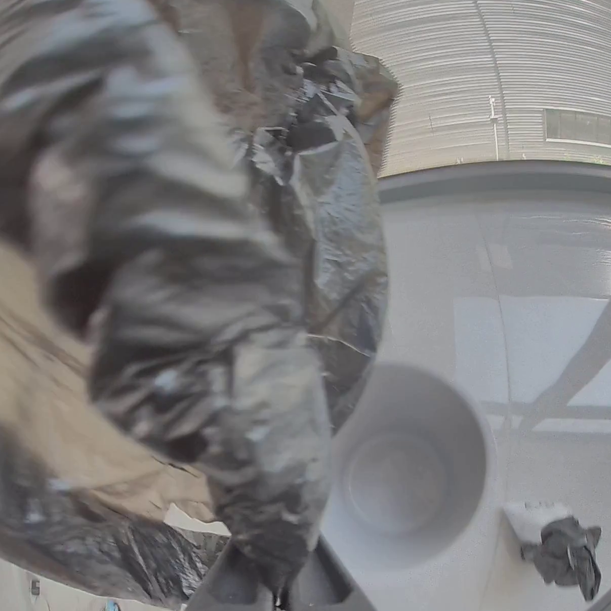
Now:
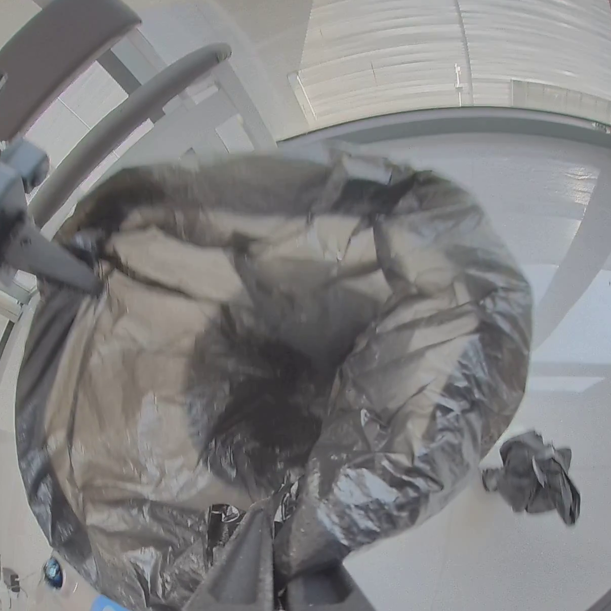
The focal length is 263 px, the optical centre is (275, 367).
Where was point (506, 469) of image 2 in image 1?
[544, 549]
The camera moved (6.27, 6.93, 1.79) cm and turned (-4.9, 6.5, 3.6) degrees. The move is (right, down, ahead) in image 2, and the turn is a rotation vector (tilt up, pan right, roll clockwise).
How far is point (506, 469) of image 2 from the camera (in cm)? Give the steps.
In image 1: (544, 549)
Lens distortion: too large to triangulate
Depth by eye ≈ 21.1 cm
